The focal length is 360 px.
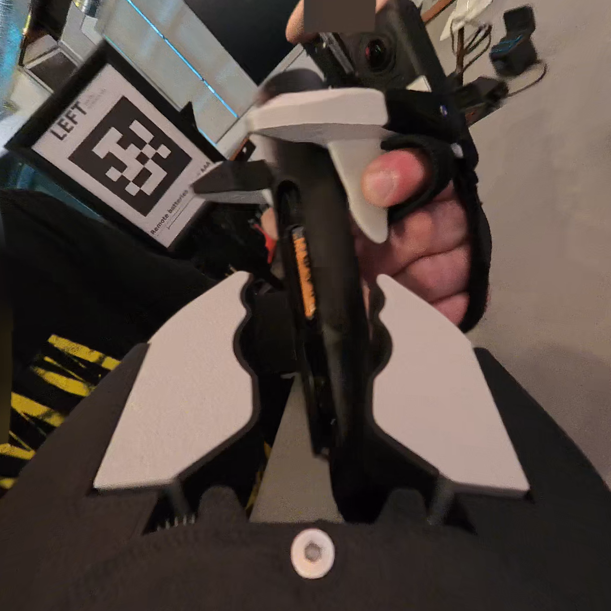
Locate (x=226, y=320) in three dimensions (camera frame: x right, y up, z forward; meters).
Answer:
(-0.022, -0.004, 0.102)

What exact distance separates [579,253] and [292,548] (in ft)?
1.072

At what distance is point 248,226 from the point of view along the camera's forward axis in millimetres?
1025

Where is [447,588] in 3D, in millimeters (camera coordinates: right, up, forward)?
(18, -36, 46)

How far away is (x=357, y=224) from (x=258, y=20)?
13.243 feet

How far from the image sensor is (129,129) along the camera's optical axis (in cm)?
66.6

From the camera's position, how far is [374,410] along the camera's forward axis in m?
0.075

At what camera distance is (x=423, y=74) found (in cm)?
20.9

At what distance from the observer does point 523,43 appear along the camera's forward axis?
25.19 inches

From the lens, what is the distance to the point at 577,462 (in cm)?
6.5

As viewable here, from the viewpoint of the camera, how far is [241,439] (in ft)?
0.229

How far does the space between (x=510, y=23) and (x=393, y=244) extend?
799 millimetres

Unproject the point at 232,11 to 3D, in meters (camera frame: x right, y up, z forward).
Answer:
(-0.663, 2.680, 3.276)

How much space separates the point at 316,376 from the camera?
0.518ft

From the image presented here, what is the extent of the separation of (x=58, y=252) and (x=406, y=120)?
366 millimetres

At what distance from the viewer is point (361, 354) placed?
152 mm
